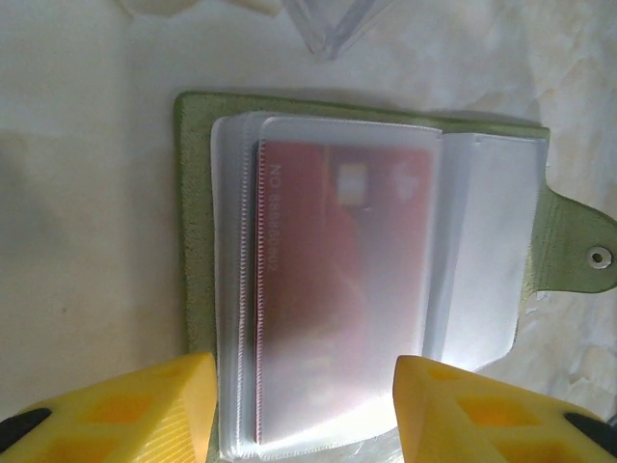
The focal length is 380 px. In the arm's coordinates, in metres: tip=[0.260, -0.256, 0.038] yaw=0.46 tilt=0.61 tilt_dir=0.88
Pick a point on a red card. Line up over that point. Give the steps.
Red card: at (337, 290)
Where the gripper would land: (279, 350)
Offset right in the picture ≈ 0.017 m
Offset up in the picture ≈ 0.015 m
Picture right, in the arm's axes = (cos(yaw), sin(yaw)) = (cos(0.46), sin(0.46)) = (0.896, 0.444)
Picture up, in the arm's axes = (-sin(yaw), cos(yaw)) = (-0.444, 0.896)
Move = offset right * picture right + offset up * picture up = 0.017 * (0.896, 0.444) + 0.015 * (-0.444, 0.896) = (0.009, 0.021) m
New position = tip + move = (0.260, -0.256) + (0.009, 0.021) = (0.269, -0.235) m
Length of the move = sqrt(0.009^2 + 0.021^2) = 0.023 m
Already lined up (within 0.02 m)? 0.023 >= 0.02, so no
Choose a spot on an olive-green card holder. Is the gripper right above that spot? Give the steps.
Olive-green card holder: at (196, 241)
Where the gripper would land: (279, 350)
Offset right in the picture ≈ -0.019 m
Offset up in the picture ≈ 0.032 m
Picture right, in the arm's axes = (cos(yaw), sin(yaw)) = (cos(0.46), sin(0.46)) = (0.896, 0.444)
Picture up, in the arm's axes = (-sin(yaw), cos(yaw)) = (-0.444, 0.896)
Move = offset right * picture right + offset up * picture up = -0.019 * (0.896, 0.444) + 0.032 * (-0.444, 0.896) = (-0.031, 0.020) m
New position = tip + move = (0.260, -0.256) + (-0.031, 0.020) = (0.229, -0.236) m
Length of the move = sqrt((-0.031)^2 + 0.020^2) = 0.037 m
Lined up (within 0.02 m)? 0.037 >= 0.02, so no
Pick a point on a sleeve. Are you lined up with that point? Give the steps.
Sleeve: at (477, 271)
Where the gripper would land: (279, 350)
Offset right in the picture ≈ 0.088 m
Offset up in the picture ≈ 0.008 m
Picture right, in the arm's axes = (cos(yaw), sin(yaw)) = (cos(0.46), sin(0.46)) = (0.896, 0.444)
Picture up, in the arm's axes = (-sin(yaw), cos(yaw)) = (-0.444, 0.896)
Move = offset right * picture right + offset up * picture up = 0.088 * (0.896, 0.444) + 0.008 * (-0.444, 0.896) = (0.075, 0.046) m
New position = tip + move = (0.260, -0.256) + (0.075, 0.046) = (0.335, -0.210) m
Length of the move = sqrt(0.075^2 + 0.046^2) = 0.088 m
Lined up (within 0.02 m)? 0.088 >= 0.02, so no
